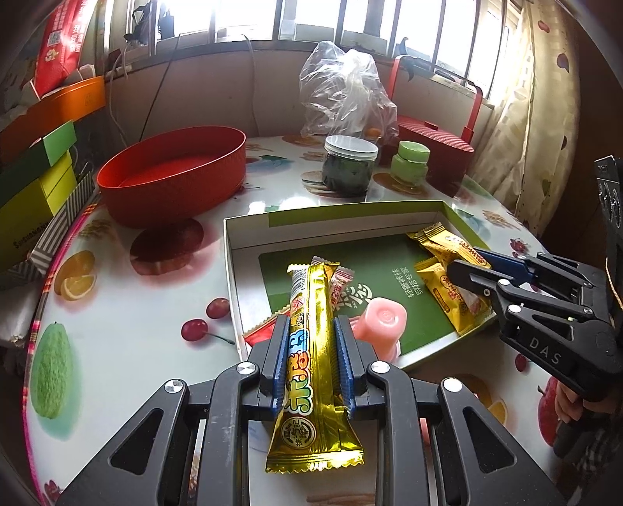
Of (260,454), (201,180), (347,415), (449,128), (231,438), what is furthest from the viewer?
(449,128)

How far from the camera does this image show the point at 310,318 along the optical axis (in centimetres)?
11.1

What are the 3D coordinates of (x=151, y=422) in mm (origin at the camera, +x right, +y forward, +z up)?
(-48, 48, -49)

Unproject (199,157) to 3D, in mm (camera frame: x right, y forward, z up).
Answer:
(-184, 344, 176)

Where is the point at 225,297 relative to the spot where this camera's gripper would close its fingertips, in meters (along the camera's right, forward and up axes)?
(-0.065, 0.046, 0.007)

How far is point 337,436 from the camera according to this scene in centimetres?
7.0

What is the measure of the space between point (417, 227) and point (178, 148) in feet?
1.272

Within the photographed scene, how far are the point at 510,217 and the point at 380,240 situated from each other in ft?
1.125

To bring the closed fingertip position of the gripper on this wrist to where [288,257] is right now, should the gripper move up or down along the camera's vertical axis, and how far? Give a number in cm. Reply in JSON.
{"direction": "up", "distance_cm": 3.9}

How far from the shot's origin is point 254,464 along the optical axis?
0.322ft

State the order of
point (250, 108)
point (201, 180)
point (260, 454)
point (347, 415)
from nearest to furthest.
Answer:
1. point (347, 415)
2. point (260, 454)
3. point (201, 180)
4. point (250, 108)

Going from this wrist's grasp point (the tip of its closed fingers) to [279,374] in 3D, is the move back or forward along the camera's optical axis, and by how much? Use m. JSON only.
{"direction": "back", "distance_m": 0.052}

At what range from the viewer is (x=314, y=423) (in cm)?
7.4

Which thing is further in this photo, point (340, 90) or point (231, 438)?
point (340, 90)

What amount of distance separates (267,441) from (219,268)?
0.142 metres

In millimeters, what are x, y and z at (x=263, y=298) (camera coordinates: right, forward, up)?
(-35, 178, -27)

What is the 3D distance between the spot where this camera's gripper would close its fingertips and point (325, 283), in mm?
24

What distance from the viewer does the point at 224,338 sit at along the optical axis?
15.3 cm

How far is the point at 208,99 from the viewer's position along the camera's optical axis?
0.401m

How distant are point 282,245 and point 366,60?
1.161 ft

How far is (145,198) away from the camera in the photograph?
195mm

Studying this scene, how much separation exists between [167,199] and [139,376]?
6.65 inches

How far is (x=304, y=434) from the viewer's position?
2.81 inches

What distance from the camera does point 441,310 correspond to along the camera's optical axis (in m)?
0.185

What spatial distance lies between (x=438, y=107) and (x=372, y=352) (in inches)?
28.67

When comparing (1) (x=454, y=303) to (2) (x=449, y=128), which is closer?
(1) (x=454, y=303)
